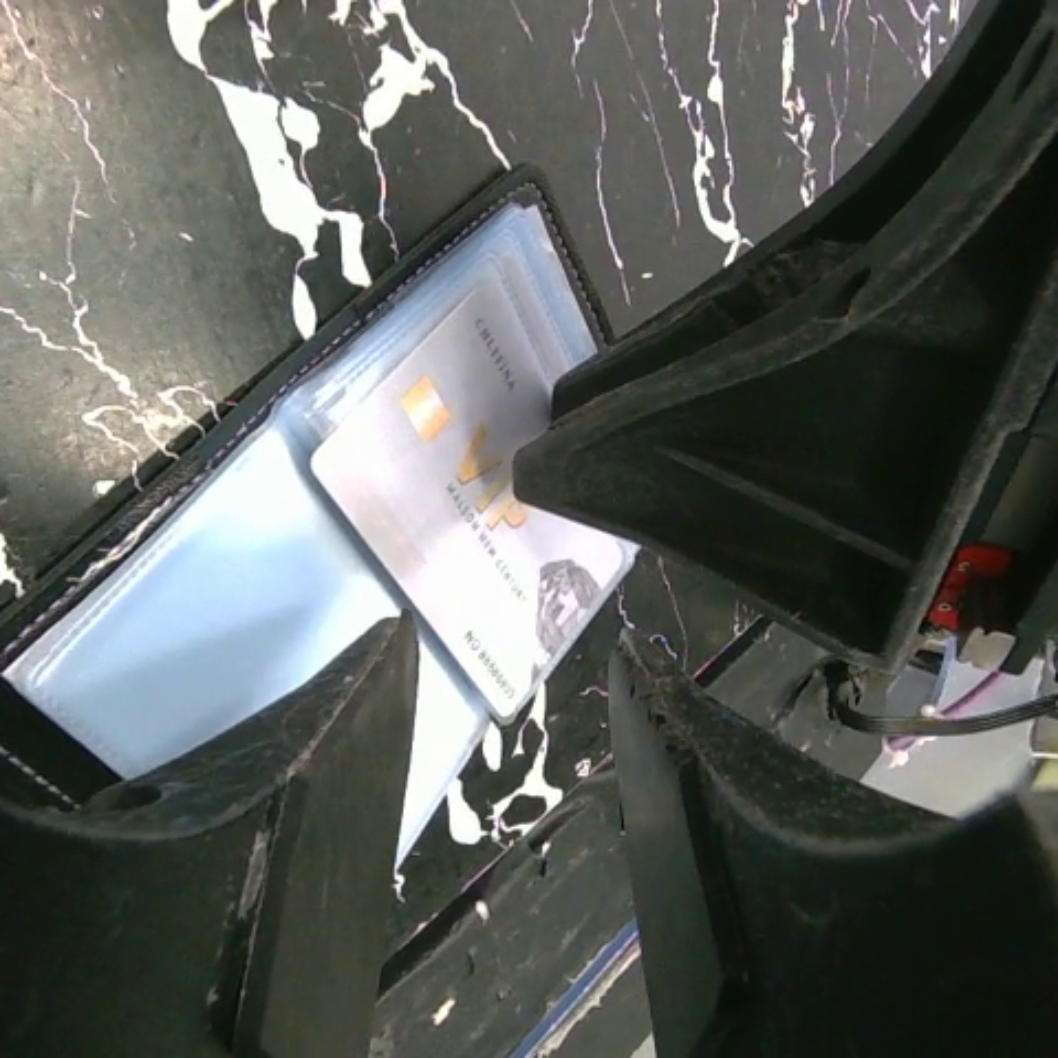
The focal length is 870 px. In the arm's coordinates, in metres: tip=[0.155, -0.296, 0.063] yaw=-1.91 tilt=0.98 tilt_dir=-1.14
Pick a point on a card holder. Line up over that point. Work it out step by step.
Card holder: pixel (214, 594)
Spot straight below the gripper: (362, 591)
Gap right in the picture ≈ -0.031 m
Gap up in the picture ≈ 0.007 m
Picture right, in the arm's axes = (cos(yaw), sin(yaw)) = (cos(-1.91), sin(-1.91)) = (-0.333, -0.943)
Picture up, in the arm's axes = (-sin(yaw), cos(yaw)) = (0.943, -0.333)
Move = gap right × picture right + gap up × picture up = -0.031 × (-0.333, -0.943) + 0.007 × (0.943, -0.333) = (0.017, 0.027) m
Target = tip + move = (0.155, -0.296) + (0.017, 0.027) = (0.172, -0.269) m
Length of the move = √(0.017² + 0.027²) = 0.032 m
Lined up to begin with (within 0.02 m)? 0.032 ≥ 0.02, so no
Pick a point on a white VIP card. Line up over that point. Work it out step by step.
White VIP card: pixel (503, 578)
Spot straight below the gripper: (362, 591)
Gap right in the picture ≈ 0.038 m
Gap up in the picture ≈ -0.006 m
Picture right, in the arm's axes = (cos(yaw), sin(yaw)) = (cos(-1.91), sin(-1.91)) = (-0.333, -0.943)
Picture up, in the arm's axes = (-sin(yaw), cos(yaw)) = (0.943, -0.333)
Move = gap right × picture right + gap up × picture up = 0.038 × (-0.333, -0.943) + (-0.006) × (0.943, -0.333) = (-0.018, -0.034) m
Target = tip + move = (0.155, -0.296) + (-0.018, -0.034) = (0.137, -0.330) m
Length of the move = √((-0.018)² + (-0.034)²) = 0.038 m
Lined up to begin with (within 0.02 m)? 0.038 ≥ 0.02, so no
